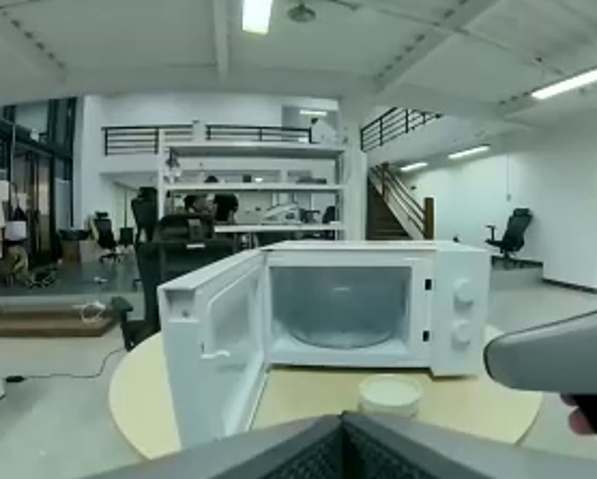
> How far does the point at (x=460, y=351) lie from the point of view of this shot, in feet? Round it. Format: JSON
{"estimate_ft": 2}
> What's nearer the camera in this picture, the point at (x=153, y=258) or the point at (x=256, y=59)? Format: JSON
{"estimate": "point at (x=153, y=258)"}
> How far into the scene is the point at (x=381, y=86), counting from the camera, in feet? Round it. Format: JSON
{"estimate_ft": 12}
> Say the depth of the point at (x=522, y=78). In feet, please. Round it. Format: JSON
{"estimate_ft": 11}
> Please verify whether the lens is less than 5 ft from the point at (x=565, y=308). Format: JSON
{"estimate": false}
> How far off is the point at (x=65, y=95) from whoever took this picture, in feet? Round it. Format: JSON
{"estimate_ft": 11}
